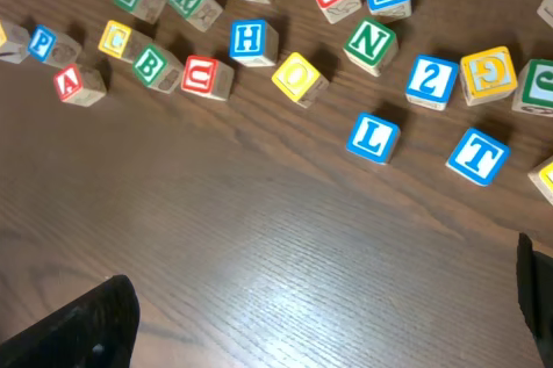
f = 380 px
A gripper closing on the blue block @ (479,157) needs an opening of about 31 mm.
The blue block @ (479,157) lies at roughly 253 mm from the camera.
